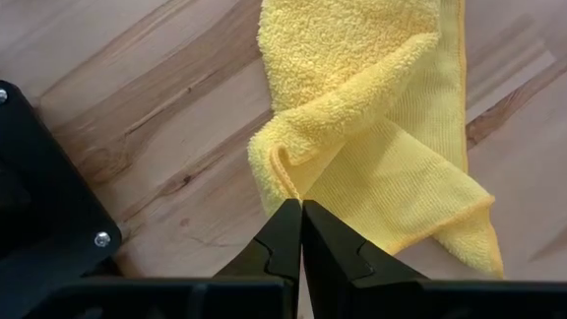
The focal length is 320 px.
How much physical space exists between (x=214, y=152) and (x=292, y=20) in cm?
10.3

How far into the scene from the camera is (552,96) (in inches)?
9.11

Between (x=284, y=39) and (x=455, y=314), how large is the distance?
0.20m

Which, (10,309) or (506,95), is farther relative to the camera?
(506,95)

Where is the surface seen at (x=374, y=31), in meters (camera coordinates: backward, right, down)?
(-0.210, 0.060, -0.084)

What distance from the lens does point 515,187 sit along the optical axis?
0.23 metres

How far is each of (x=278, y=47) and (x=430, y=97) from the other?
0.11 m

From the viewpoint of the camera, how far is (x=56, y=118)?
0.696 ft

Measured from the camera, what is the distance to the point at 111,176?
0.704 feet

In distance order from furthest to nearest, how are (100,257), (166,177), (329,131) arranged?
(166,177), (100,257), (329,131)

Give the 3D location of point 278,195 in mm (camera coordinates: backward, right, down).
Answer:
(-145, -3, 16)

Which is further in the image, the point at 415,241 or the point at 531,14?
the point at 531,14

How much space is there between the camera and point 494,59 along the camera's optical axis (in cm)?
22.9

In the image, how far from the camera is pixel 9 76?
0.689ft

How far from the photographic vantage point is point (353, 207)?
0.683ft

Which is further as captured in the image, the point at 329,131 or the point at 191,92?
the point at 191,92

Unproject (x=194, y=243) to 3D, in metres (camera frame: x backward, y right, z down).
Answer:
(-0.218, -0.062, 0.058)

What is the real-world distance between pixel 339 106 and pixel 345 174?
53 millimetres

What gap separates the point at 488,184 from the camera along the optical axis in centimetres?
22.9

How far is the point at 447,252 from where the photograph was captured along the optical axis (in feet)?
0.74

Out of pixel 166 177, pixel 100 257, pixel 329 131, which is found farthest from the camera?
pixel 166 177

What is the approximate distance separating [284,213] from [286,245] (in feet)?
0.07

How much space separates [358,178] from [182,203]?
120 mm
